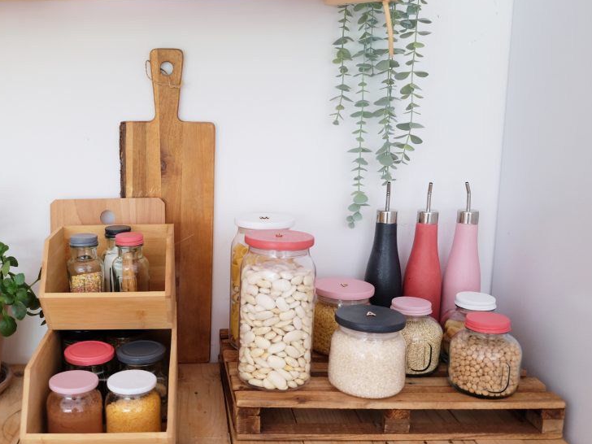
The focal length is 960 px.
Estimate the tall glass jar of white beans at <277, 309>'s real width, not how big it looks in the image. In m, please. Digits only. Answer: 0.11
Camera distance of the light pink oil bottle at <462, 258> in m? Digits only. Answer: 1.53
How long would the tall glass jar of white beans at <277, 309> be if I held it up to a ruler in m? Digits only. Answer: 0.23
How far is the light pink oil bottle at <462, 258> to the tall glass jar of white beans at <277, 309> in m? Digits only. Answer: 0.35
